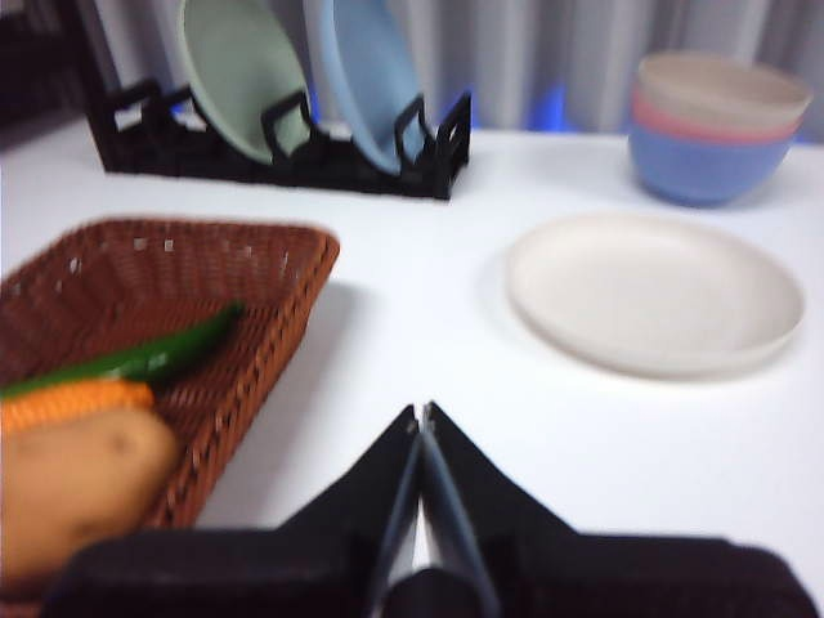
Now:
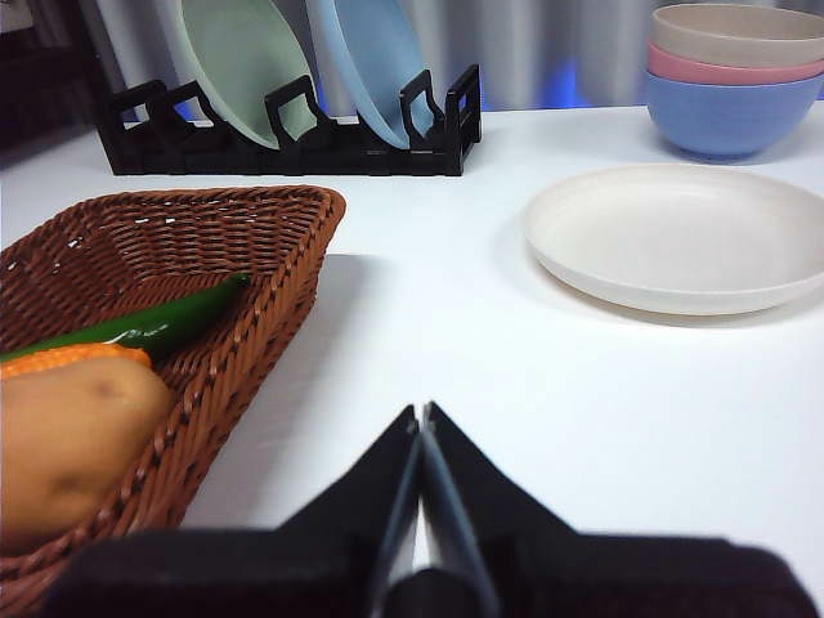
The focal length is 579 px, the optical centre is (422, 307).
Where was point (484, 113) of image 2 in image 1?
[474, 134]
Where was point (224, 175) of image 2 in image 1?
[216, 182]
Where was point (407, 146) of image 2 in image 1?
[398, 171]
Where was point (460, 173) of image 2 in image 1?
[448, 197]
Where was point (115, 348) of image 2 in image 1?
[121, 386]
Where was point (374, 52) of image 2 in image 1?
[370, 73]
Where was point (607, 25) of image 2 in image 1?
[596, 57]
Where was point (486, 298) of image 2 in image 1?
[467, 338]
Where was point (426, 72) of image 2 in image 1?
[420, 99]
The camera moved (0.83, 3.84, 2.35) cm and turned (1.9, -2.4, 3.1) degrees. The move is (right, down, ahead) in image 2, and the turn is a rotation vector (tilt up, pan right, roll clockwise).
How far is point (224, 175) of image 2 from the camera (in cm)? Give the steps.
In image 1: (216, 182)
Lens distortion: small
Corrected for the turn = (216, 182) rotated by (-1.9, 2.4, -3.1) degrees = (238, 214)
Parallax in y = 214 - 175 = 39 px
Pixels from centre = 214 - 307 = -93 px
Depth = (focal length * move down - pixels from centre * move ahead) / parallax = (579 * 3.84 - (-93) * 2.35) / 39 = (2223.36 - (-218.55)) / 39 = 2441.91 / 39 = 62.6 cm
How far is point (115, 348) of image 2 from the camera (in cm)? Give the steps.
In image 1: (121, 386)
Lens distortion: small
Corrected for the turn = (121, 386) rotated by (-1.9, 2.4, -3.1) degrees = (155, 419)
Parallax in y = 419 - 348 = 71 px
Pixels from centre = 419 - 307 = 112 px
Depth = (focal length * move down - pixels from centre * move ahead) / parallax = (579 * 3.84 - 112 * 2.35) / 71 = (2223.36 - 263.2) / 71 = 1960.16 / 71 = 27.6 cm
